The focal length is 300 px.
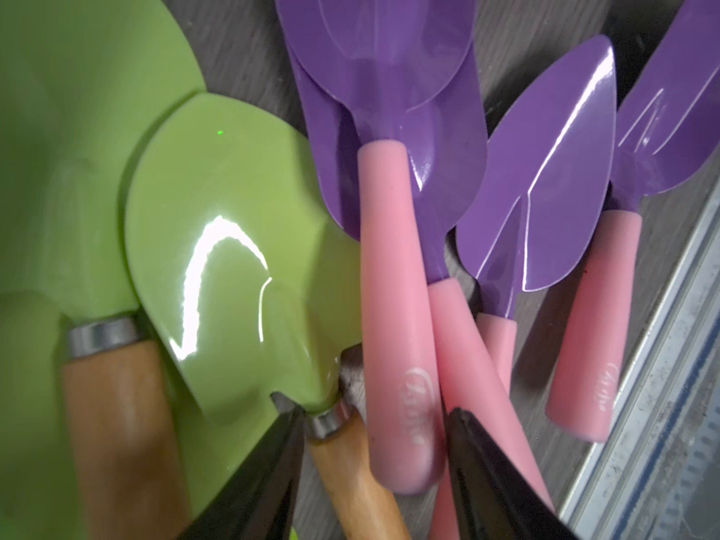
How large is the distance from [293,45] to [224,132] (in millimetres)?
34

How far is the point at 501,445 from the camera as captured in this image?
0.284 feet

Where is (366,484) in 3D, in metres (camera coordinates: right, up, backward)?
(0.003, -0.073, -0.113)

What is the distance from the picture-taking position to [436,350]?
3.89 inches

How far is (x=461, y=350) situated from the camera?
0.10 metres

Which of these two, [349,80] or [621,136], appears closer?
[349,80]

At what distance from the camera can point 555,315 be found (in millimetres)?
152

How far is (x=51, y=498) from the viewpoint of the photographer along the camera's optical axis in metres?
0.09

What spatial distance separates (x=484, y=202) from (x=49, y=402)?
0.16 meters

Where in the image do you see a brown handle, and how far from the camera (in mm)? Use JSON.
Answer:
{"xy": [351, 468], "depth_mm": 110}

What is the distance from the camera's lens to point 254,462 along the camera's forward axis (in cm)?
7.3

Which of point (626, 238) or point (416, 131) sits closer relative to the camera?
point (416, 131)

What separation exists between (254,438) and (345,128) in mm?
106

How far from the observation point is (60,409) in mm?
90

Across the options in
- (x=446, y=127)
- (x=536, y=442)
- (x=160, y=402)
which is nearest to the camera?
(x=160, y=402)

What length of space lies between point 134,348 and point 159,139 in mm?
56

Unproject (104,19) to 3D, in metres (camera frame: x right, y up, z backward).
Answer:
(-0.070, 0.064, -0.083)

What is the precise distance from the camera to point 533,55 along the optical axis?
4.82 inches
